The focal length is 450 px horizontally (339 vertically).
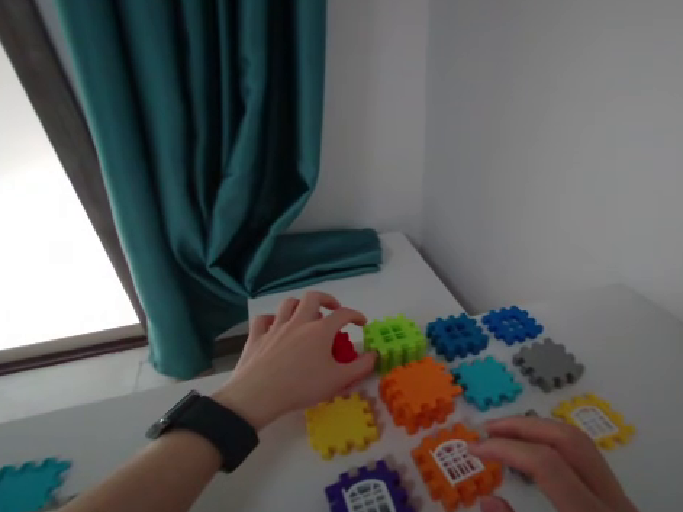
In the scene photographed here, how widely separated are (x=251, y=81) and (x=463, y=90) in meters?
0.547

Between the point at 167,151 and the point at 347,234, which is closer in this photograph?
the point at 167,151

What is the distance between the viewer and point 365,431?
419 millimetres

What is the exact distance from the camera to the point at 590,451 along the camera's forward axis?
0.265 metres

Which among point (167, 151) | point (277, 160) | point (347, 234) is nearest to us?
point (167, 151)

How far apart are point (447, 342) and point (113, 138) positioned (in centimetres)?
62.9

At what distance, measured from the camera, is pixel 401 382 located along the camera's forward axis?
42.0 cm

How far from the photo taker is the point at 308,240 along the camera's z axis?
1.173m

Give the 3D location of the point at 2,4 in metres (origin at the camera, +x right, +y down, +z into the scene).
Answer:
(-0.514, -0.502, 0.657)

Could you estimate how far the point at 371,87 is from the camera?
3.058 feet

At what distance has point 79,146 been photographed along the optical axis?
2.872 feet

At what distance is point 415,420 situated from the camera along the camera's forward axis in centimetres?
42.6

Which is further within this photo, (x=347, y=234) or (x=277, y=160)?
(x=347, y=234)

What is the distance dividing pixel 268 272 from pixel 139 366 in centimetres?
69.2

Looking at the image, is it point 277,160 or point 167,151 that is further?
point 277,160

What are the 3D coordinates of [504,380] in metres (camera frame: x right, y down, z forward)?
(0.154, 0.150, 0.450)

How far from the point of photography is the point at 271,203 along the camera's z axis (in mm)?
1052

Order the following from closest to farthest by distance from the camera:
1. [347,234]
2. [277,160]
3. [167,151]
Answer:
1. [167,151]
2. [277,160]
3. [347,234]

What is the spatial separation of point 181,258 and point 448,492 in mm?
772

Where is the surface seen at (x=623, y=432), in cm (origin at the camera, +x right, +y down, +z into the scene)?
(23.6, 19.1, 40.1)

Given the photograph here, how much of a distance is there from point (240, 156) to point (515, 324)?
551 mm

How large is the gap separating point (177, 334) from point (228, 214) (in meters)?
0.472

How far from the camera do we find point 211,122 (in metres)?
0.762
